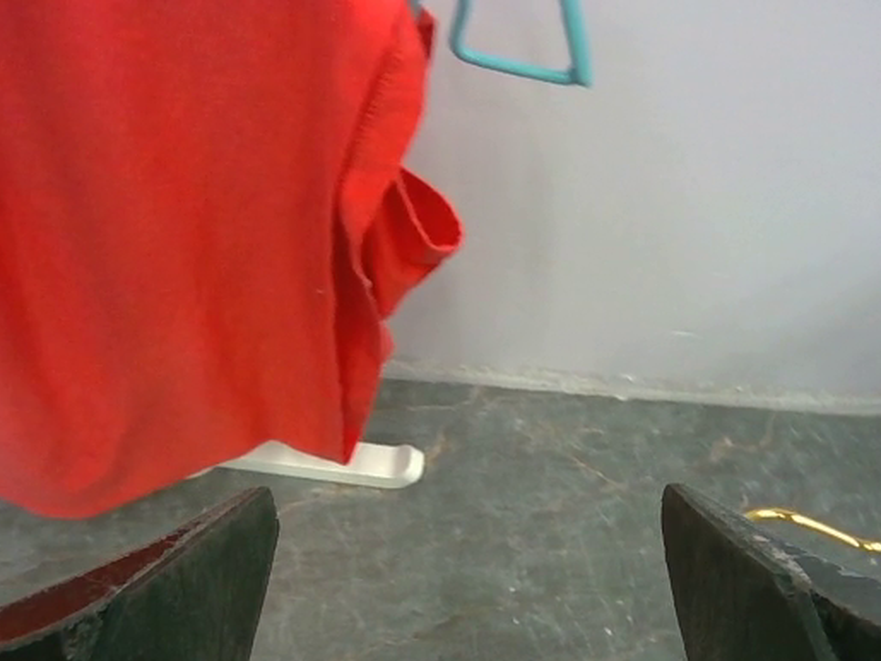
**Question:** Does the hand's line of travel pass the red cloth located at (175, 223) at a distance of 2 inches or less? Return a boolean.
**Answer:** false

**Question:** Would the gripper still be short of the red cloth after advancing 3 inches in the direction it points? Return a boolean.
**Answer:** true

